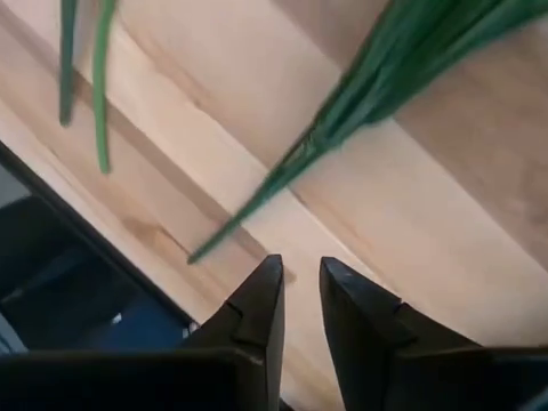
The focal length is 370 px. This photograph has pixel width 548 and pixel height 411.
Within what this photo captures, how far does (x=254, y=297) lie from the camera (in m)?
0.077

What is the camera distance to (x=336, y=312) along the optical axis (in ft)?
0.287

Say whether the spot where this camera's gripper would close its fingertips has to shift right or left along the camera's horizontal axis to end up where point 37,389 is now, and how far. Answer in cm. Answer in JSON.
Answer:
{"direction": "left", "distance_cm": 3.3}

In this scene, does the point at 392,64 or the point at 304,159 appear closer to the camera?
the point at 392,64

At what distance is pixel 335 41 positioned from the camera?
0.120m

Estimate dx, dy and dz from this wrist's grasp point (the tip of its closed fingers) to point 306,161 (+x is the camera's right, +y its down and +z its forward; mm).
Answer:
(2, -35, 26)

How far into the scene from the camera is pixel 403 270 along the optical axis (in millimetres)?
153

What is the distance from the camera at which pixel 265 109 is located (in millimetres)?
144

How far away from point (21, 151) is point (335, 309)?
0.237m

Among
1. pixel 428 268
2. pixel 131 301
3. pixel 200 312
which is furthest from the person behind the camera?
pixel 131 301

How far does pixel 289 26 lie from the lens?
0.407 feet

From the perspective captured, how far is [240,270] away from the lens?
0.649 feet

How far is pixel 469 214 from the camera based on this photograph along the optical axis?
129 millimetres

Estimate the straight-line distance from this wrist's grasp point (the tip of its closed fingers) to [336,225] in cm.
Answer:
5.1

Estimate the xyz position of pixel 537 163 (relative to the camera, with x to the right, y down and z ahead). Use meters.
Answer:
(0.081, -0.013, 0.113)

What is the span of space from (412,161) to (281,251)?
0.076m

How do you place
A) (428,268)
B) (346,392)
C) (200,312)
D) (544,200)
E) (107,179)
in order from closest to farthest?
1. (346,392)
2. (544,200)
3. (428,268)
4. (107,179)
5. (200,312)

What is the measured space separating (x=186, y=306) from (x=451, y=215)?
0.173 meters

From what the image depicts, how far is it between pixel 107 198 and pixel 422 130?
178 mm

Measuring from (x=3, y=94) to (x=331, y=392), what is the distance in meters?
0.260

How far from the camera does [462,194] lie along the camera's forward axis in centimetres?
12.7

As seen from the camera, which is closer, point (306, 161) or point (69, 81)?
point (306, 161)

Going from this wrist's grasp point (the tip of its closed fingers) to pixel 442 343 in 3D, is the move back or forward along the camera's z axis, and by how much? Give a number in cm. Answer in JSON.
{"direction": "back", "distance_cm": 5.1}

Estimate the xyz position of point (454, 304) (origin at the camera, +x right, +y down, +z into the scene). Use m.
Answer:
(0.074, 0.040, 0.150)

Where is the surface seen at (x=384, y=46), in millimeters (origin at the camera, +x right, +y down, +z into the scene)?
(29, -43, 98)

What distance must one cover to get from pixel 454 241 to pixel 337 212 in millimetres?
45

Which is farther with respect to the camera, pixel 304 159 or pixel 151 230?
pixel 151 230
